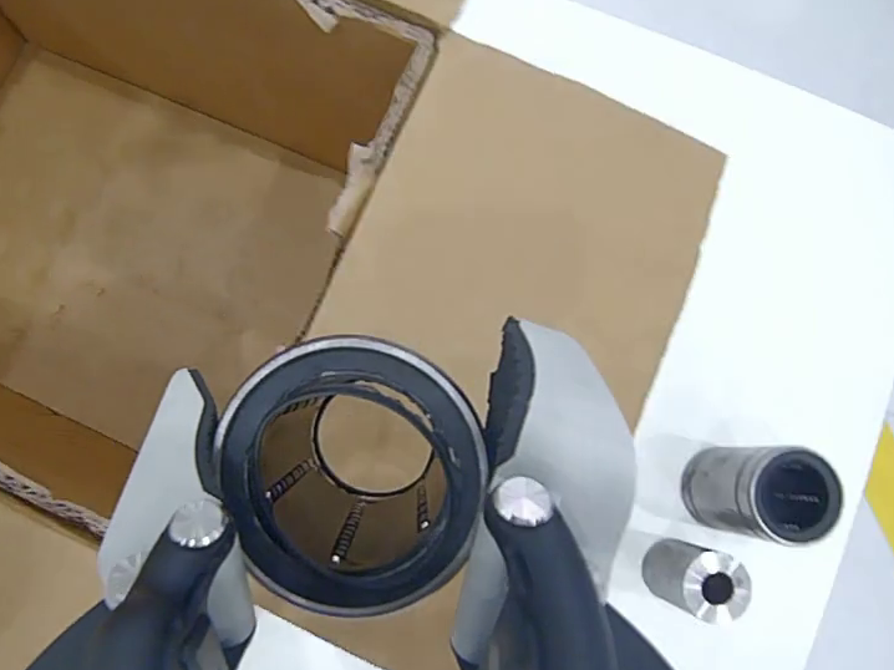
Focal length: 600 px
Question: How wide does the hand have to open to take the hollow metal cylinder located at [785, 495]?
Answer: Something like 0.046 meters.

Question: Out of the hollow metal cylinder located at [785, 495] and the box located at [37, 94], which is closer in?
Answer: It looks like the hollow metal cylinder is nearer.

